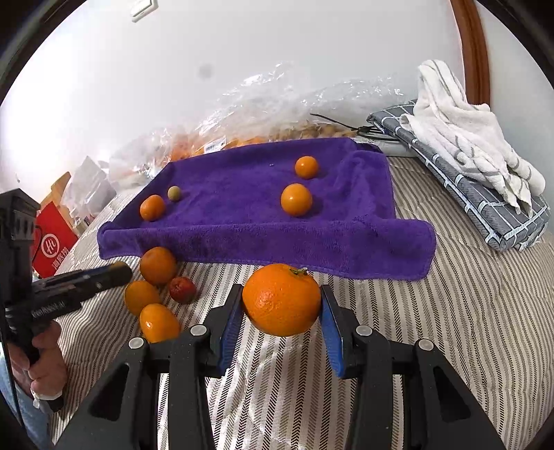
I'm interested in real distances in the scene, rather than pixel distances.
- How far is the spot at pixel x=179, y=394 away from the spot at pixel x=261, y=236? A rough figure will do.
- 0.13 m
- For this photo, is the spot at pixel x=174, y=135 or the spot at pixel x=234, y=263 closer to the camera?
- the spot at pixel x=234, y=263
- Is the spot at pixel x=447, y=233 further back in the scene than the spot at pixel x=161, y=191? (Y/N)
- N
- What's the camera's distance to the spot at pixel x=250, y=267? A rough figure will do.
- 0.18 m
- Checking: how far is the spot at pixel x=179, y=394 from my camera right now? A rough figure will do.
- 0.04 m
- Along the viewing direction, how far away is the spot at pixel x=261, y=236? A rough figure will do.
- 0.17 m
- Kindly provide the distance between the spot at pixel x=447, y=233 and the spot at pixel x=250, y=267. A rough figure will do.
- 0.19 m
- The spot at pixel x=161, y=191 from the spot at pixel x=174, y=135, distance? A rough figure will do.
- 0.18 m
